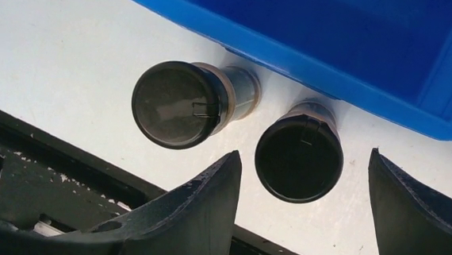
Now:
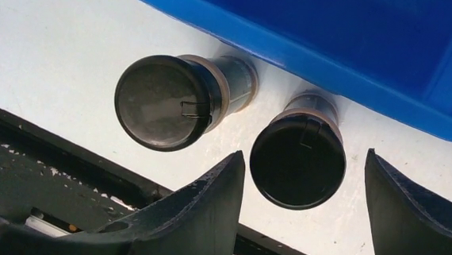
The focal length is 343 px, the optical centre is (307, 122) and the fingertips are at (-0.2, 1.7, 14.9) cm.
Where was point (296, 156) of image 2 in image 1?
[297, 152]
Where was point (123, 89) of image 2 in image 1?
[140, 91]
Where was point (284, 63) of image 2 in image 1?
[287, 69]
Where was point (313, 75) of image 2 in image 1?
[314, 81]
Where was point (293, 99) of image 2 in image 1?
[294, 107]
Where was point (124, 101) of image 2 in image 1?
[140, 102]
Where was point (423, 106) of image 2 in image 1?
[416, 109]
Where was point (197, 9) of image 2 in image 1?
[209, 19]
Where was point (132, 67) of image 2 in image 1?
[148, 72]
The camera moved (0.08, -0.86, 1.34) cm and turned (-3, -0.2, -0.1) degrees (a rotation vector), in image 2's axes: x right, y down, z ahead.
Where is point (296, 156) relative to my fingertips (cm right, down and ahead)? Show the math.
In image 1: (297, 152)
Lens distortion: small
Without the rotation = (297, 152) rotated by (3, 0.2, 0.1) degrees = (298, 134)
Disparity in y = 134 - 156 = -22 px
Pixels from centre = 134 - 122 = 12 px
Depth = (focal length * move down - pixels from centre * move ahead) / disparity = (343 * (-0.86) - 12 * 1.34) / (-22) = (-294.98 - 16.08) / (-22) = -311.06 / (-22) = 14.1 cm
Right of the camera = (x - centre x) * depth / focal length = (296 - 307) * 14.1 / 343 = -0.5 cm
Down from the camera = (y - centre y) * depth / focal length = (156 - 122) * 14.1 / 343 = 1.4 cm
From the fingertips = (right, down, depth) - fingertips = (-0.5, 1.4, 14.1) - (-0.2, 1.7, 14.9) = (-0.3, -0.3, -0.8) cm
Between the fingers? yes
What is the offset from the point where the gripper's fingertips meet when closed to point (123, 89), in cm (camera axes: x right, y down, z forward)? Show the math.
In image 1: (140, 91)
Lens distortion: small
Without the rotation = (140, 91) rotated by (3, 0.2, 0.1) degrees = (141, 73)
Disparity in x = 141 - 123 = 18 px
Pixels from centre = 141 - 307 = -166 px
Depth = (focal length * move right - pixels from centre * move ahead) / disparity = (343 * 0.08 - (-166) * 1.34) / 18 = (27.44 - (-222.44)) / 18 = 249.88 / 18 = 13.9 cm
Right of the camera = (x - centre x) * depth / focal length = (123 - 307) * 13.9 / 343 = -7.5 cm
Down from the camera = (y - centre y) * depth / focal length = (89 - 122) * 13.9 / 343 = -1.3 cm
From the fingertips = (right, down, depth) - fingertips = (-7.5, -1.3, 13.9) - (-0.2, 1.7, 14.9) = (-7.3, -3.0, -1.0) cm
Between the fingers? no
